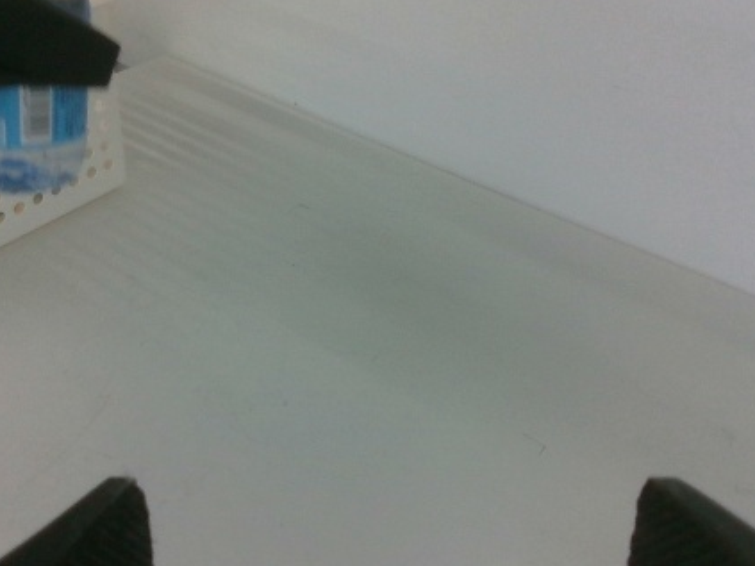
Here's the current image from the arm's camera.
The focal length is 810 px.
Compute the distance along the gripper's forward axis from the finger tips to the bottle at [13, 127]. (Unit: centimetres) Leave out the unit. 21.8
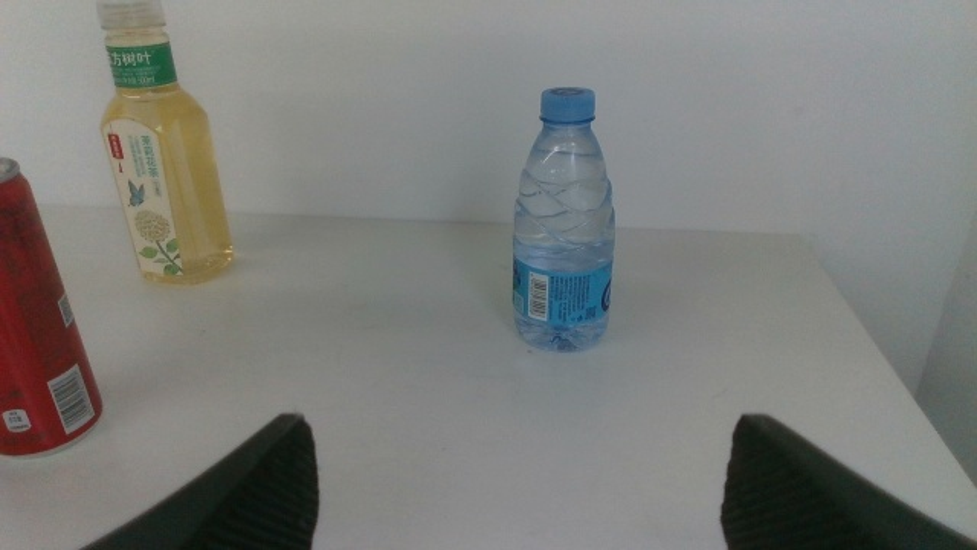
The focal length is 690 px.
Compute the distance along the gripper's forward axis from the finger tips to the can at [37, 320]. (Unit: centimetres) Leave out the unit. 21.0
